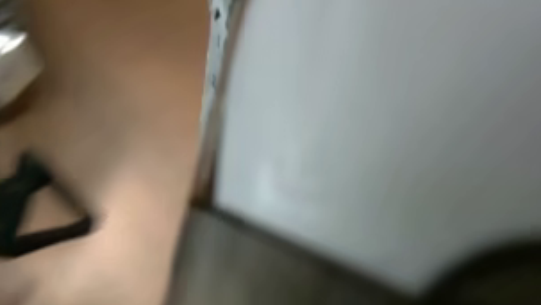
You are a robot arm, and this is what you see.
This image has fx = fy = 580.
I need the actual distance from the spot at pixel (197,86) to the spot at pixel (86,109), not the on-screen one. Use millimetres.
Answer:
Around 123 millimeters.
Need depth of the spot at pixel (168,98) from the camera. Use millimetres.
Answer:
The depth is 651 millimeters.
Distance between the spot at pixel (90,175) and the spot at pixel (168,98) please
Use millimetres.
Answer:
129 millimeters or so.
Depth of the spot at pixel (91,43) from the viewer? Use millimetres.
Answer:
Roughly 682 millimeters.
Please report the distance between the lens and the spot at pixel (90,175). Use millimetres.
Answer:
It's about 575 millimeters away.
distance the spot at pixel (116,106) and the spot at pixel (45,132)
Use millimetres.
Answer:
My estimate is 78 millimeters.
